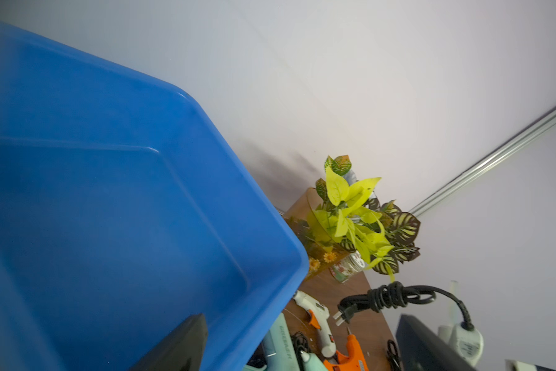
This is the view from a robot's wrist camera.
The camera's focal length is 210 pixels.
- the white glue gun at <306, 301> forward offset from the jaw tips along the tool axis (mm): 248
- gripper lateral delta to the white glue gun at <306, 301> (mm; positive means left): -20
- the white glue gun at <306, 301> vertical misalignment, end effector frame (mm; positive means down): 298
